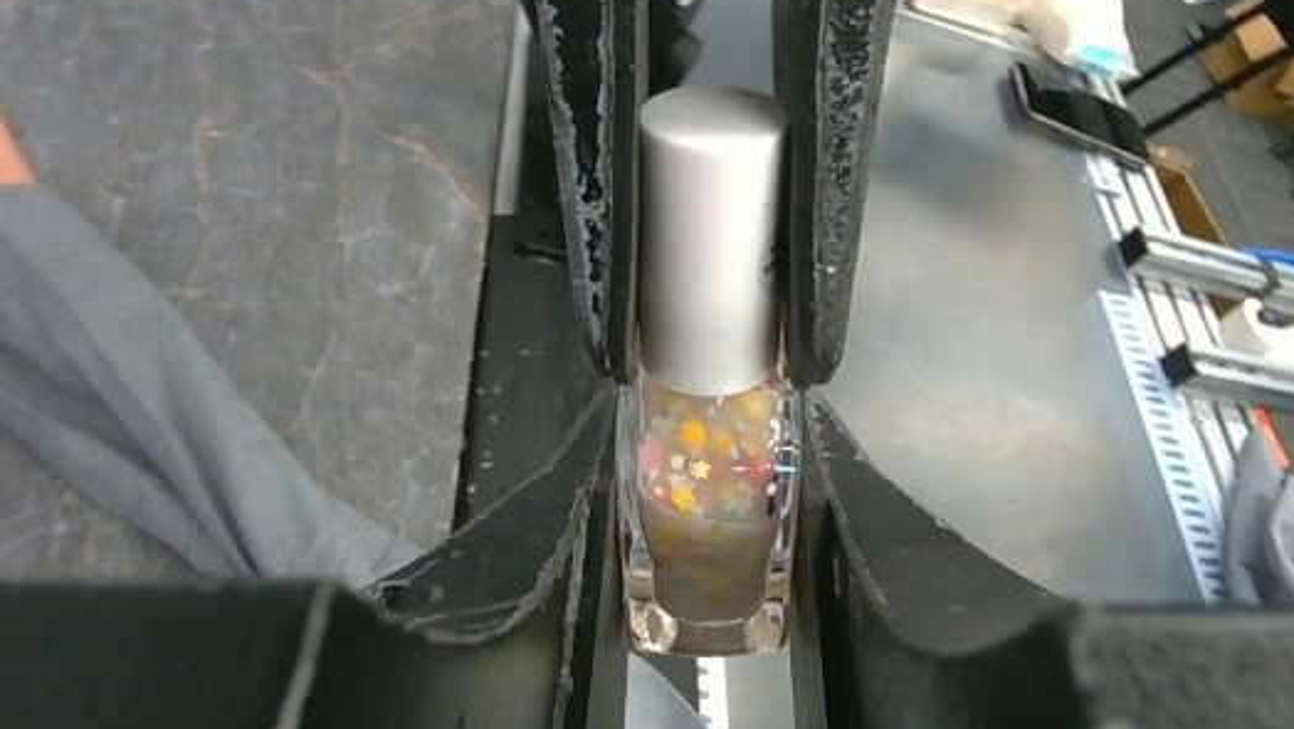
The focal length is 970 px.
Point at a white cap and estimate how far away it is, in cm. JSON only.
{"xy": [707, 139], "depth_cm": 9.3}
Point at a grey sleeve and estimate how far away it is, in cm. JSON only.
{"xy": [38, 317], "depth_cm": 38.5}
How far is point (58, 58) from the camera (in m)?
0.505
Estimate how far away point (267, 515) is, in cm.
38.1
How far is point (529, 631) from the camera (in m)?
0.072
